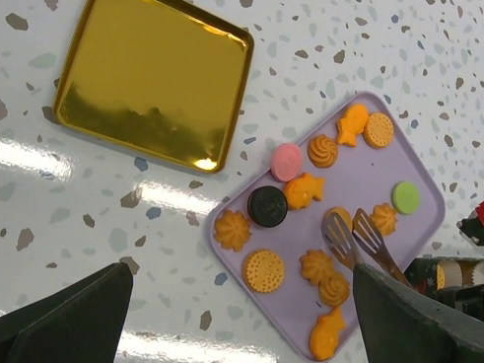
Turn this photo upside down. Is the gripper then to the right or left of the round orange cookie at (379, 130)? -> Right.
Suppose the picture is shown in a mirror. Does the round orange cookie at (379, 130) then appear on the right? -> No.
